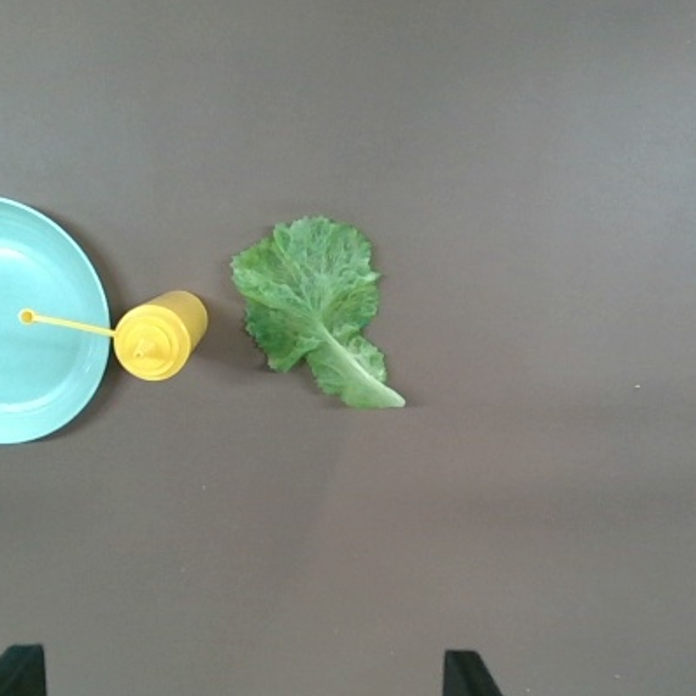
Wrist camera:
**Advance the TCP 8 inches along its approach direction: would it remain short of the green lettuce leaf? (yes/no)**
Yes

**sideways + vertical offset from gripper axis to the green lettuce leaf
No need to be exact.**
Right 1 inch and up 5 inches

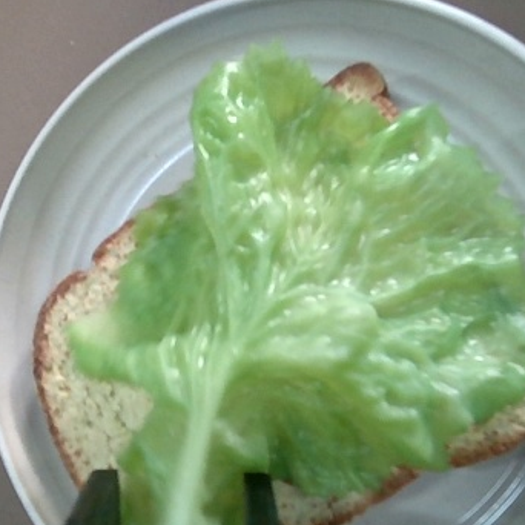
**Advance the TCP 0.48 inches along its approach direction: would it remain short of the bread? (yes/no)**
Yes

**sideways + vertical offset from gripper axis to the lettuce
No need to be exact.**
Right 1 inch and up 2 inches

